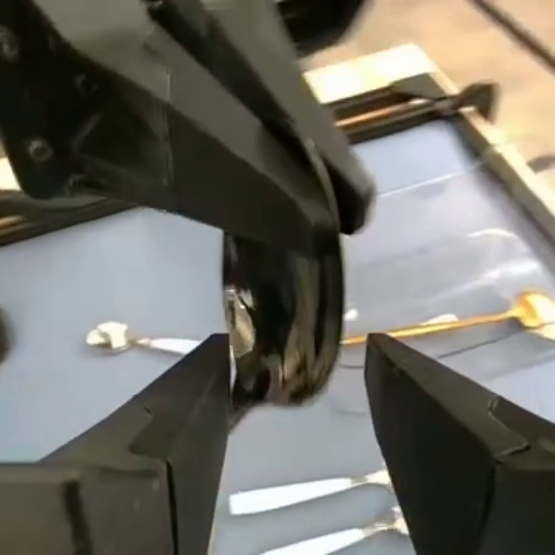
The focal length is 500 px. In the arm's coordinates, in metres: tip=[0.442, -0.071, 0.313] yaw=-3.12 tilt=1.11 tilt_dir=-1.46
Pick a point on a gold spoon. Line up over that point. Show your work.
Gold spoon: pixel (540, 313)
Where the gripper would land: (310, 358)
Error right in the image: about 0.185 m
Error up in the image: about 0.207 m
Image right, in the arm's axes = (cos(yaw), sin(yaw)) = (cos(-3.12), sin(-3.12)) = (-1.000, -0.022)
Image up, in the arm's axes = (-sin(yaw), cos(yaw)) = (0.022, -1.000)
Move = error right * image right + error up * image up = 0.185 * (-1.000, -0.022) + 0.207 * (0.022, -1.000) = (-0.180, -0.211) m
Goal = tip + move = (0.442, -0.071) + (-0.180, -0.211) = (0.262, -0.282) m
Distance to move = sqrt((-0.180)^2 + (-0.211)^2) = 0.277 m
Lined up already (within 0.02 m)? 0.277 >= 0.02, so no
